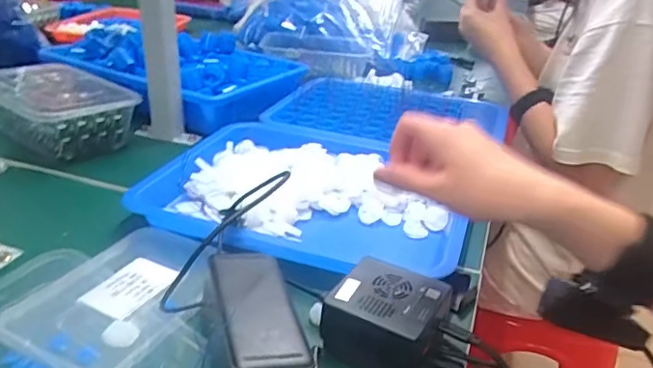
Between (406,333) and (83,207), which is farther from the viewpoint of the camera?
(83,207)

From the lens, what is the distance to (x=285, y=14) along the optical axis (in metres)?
1.096

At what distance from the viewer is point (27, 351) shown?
15.33 inches

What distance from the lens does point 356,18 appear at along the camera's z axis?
110.4 cm

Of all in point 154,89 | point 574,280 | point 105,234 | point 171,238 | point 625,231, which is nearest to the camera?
point 625,231

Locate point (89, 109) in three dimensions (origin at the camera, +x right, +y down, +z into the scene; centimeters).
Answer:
(-28.1, -8.7, 65.9)

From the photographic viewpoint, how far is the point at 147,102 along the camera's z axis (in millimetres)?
744

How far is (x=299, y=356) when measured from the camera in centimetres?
33.6

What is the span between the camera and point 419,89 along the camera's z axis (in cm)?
90.2

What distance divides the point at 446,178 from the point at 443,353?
0.134 m

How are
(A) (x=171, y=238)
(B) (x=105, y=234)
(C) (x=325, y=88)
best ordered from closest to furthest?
(A) (x=171, y=238), (B) (x=105, y=234), (C) (x=325, y=88)

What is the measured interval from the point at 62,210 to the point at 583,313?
545 mm

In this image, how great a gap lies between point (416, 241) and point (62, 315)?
12.85 inches

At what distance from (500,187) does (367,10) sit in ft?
2.714

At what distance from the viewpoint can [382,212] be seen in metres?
0.582

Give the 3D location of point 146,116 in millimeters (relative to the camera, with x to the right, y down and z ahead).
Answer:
(-245, -91, 752)

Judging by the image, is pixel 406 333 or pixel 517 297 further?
pixel 517 297

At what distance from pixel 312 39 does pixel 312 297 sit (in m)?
0.761

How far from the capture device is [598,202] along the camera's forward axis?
0.340m

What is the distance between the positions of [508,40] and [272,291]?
62.0cm

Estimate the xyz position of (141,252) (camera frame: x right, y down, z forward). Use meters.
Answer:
(-0.173, 0.064, 0.511)

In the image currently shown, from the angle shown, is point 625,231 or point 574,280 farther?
point 574,280

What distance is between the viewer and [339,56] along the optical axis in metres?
1.017
